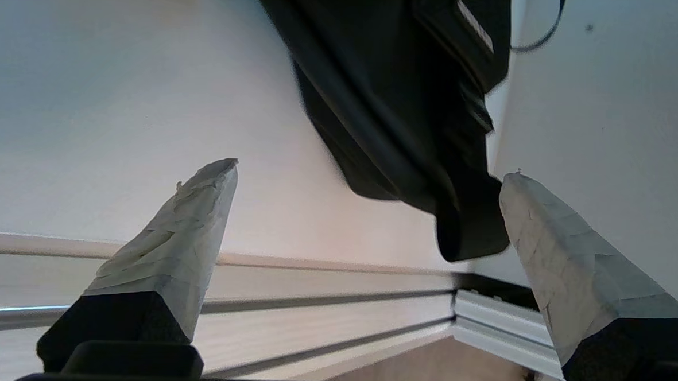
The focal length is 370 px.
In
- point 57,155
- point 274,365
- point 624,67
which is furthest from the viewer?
point 624,67

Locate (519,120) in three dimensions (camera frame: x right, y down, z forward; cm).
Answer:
(28.0, -10.9, 57.4)

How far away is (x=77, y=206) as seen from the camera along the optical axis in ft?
0.472

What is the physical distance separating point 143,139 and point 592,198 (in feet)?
1.759

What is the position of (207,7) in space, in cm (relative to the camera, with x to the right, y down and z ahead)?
(-6.2, -8.7, 17.6)

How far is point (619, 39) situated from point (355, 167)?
1.658ft

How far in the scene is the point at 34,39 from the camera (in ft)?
0.418

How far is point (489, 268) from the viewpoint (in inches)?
21.64

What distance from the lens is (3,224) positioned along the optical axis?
12.7 cm

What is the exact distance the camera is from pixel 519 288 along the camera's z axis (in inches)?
20.41

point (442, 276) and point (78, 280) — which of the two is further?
point (442, 276)

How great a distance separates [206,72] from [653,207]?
0.526 meters

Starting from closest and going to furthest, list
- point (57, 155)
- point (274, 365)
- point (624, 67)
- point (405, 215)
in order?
1. point (57, 155)
2. point (274, 365)
3. point (405, 215)
4. point (624, 67)

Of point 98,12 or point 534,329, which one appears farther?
point 534,329

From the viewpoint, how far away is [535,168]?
0.544 m

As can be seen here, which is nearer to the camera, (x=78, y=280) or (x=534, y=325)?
(x=78, y=280)

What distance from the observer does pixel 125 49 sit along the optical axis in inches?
5.94

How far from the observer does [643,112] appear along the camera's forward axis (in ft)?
1.563

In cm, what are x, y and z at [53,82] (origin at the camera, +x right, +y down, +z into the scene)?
(-10.3, -3.9, 13.3)

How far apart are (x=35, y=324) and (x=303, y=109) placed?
0.550 feet

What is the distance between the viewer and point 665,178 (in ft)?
1.469

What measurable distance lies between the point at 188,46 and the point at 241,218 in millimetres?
92

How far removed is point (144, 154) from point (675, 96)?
1.943 ft
